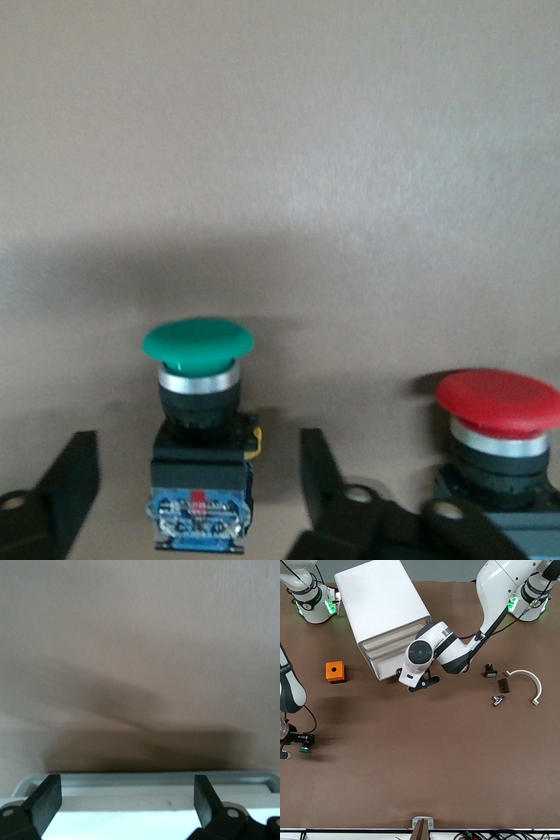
fingers-to-red button at column 502, row 432 vertical offset, gripper frame	Up 1.4cm.
the red button at column 502, row 432 side relative to gripper (left/right)	Right.
